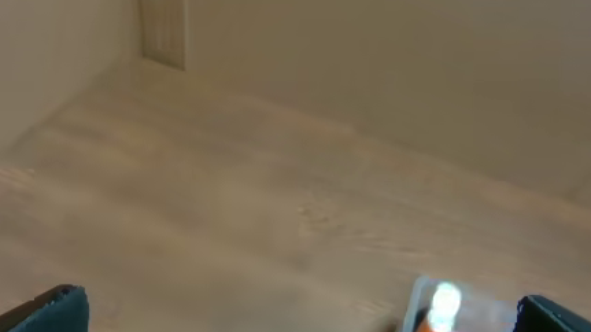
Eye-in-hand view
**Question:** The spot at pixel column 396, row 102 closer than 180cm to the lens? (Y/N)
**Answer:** Y

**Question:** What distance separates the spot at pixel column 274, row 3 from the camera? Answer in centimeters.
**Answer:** 77.9cm

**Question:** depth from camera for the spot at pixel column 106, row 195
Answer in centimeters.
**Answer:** 67.1cm

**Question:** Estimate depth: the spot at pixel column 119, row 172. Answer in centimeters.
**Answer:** 70.9cm

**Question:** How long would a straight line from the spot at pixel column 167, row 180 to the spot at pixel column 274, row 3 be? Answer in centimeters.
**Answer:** 35.8cm

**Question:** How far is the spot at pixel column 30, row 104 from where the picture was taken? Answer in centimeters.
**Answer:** 71.7cm

